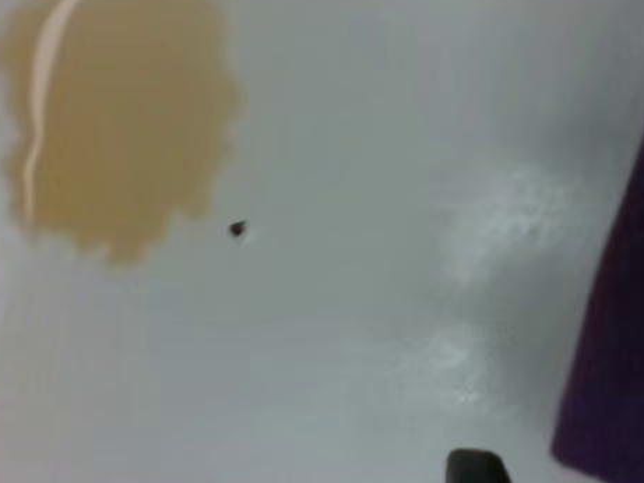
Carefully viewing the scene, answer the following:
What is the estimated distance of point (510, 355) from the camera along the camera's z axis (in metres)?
0.210

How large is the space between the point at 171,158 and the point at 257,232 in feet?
0.098

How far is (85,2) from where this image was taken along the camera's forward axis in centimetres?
22.5

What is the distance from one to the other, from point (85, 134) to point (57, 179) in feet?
0.048

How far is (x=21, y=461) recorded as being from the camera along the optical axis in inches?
9.57

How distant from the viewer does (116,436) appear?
236mm

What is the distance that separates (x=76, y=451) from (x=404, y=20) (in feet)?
0.482

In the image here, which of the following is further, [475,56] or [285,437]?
[285,437]

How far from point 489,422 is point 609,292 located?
0.045m

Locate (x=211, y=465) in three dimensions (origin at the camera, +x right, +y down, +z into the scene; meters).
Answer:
(-0.030, 0.061, 0.231)

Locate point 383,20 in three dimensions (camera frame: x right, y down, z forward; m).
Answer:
(0.015, -0.054, 0.209)

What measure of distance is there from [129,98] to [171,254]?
0.042 metres

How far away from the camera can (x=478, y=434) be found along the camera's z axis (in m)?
0.214

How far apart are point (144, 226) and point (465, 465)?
13.5 cm

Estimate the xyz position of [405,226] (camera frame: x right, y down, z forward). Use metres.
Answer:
(0.021, -0.004, 0.213)

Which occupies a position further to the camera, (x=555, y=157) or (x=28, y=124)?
(x=28, y=124)

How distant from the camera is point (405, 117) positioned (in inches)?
8.27

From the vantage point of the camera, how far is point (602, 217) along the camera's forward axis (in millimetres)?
201

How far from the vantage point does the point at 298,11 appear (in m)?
0.213

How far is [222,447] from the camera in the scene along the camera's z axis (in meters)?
0.230

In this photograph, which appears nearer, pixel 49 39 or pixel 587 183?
pixel 587 183
